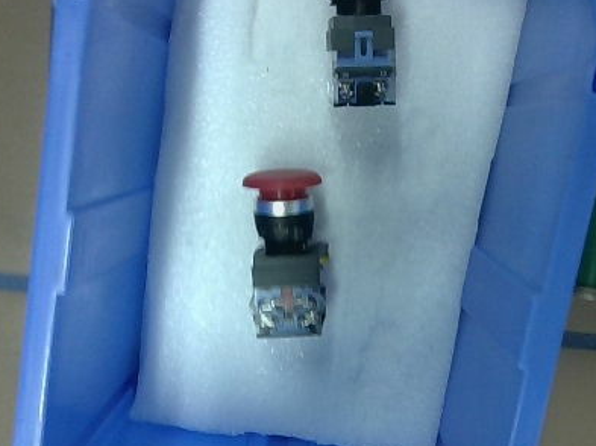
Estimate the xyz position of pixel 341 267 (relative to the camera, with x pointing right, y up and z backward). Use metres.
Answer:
(0.023, -0.024, -0.368)

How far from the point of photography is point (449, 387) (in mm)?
369

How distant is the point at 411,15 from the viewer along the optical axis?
0.357m

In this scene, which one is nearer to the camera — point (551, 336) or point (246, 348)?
point (551, 336)

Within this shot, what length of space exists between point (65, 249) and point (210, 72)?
0.132m

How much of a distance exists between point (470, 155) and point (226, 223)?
0.131 meters

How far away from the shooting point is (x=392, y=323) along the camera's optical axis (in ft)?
1.214

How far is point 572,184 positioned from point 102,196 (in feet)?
0.616

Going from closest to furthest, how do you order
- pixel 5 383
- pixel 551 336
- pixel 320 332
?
pixel 551 336, pixel 320 332, pixel 5 383

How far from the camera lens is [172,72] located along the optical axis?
0.362m

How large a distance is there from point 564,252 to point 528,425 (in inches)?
2.72

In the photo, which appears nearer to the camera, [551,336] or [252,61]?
[551,336]

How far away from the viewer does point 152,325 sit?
14.68 inches

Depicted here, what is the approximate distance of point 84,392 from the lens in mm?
310

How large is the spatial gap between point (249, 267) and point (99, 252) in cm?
8.9

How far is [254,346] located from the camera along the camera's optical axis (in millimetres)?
373

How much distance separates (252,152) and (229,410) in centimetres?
13.8

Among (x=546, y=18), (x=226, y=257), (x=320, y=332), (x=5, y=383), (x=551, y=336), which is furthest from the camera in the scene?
(x=5, y=383)

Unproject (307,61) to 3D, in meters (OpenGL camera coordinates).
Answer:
(0.005, 0.080, -0.359)

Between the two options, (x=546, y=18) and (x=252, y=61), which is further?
(x=252, y=61)

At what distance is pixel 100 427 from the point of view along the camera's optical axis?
0.344m

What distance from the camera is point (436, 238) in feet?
1.196

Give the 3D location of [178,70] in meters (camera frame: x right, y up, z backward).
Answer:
(-0.059, 0.075, -0.361)
